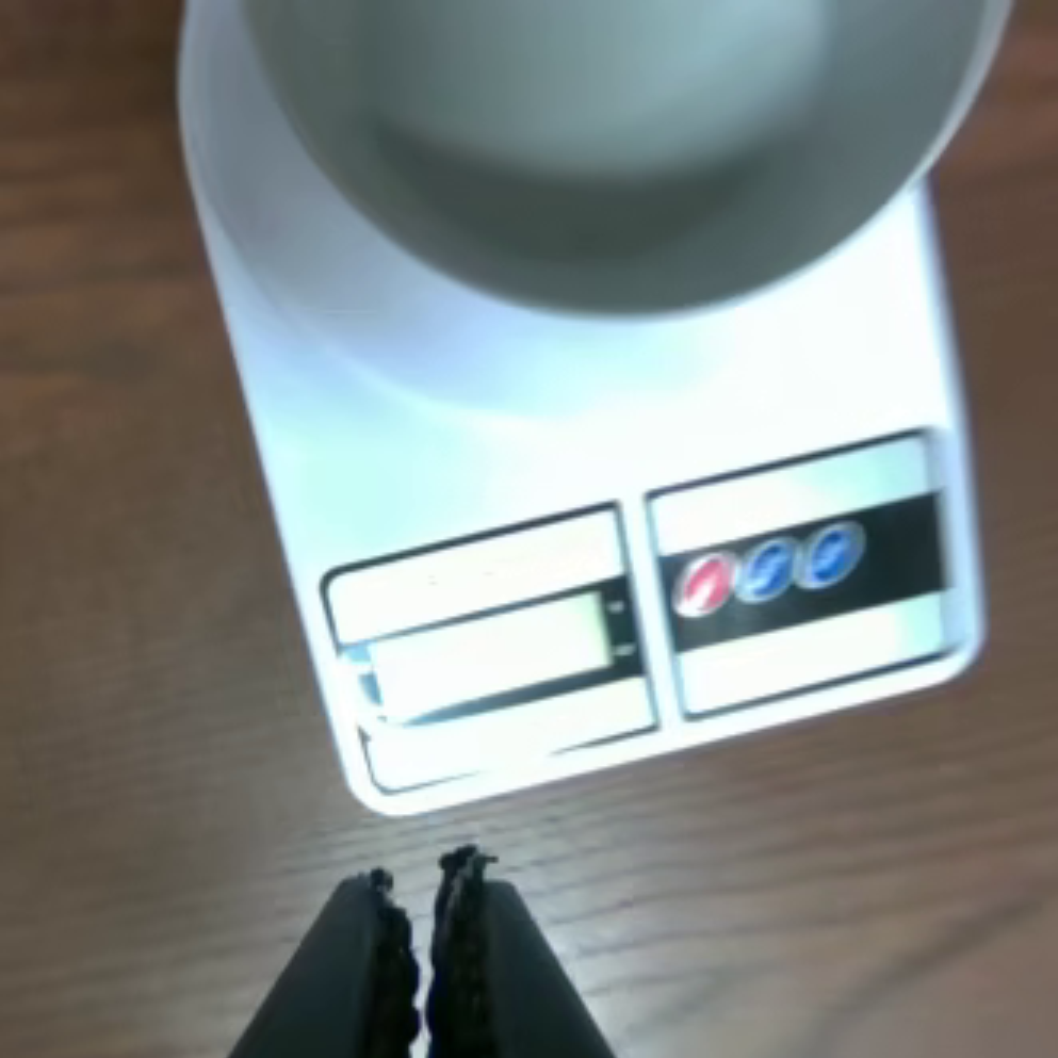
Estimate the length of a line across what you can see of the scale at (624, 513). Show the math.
True size ≈ 15.3 cm
Edges: (250, 419), (938, 257)
Apparent size = √((938 - 250)² + (419 - 257)²) = 707 px
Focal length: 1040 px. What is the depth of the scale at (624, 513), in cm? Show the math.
Depth = focal length · true size / apparent size = 1040 · 15.3 / 707 = 22.5 cm
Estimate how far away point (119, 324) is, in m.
0.239
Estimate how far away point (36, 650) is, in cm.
24.7
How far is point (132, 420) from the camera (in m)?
0.241
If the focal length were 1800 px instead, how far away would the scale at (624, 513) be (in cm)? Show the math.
Depth = focal length · true size / apparent size = 1800 · 15.3 / 707 = 39.0 cm
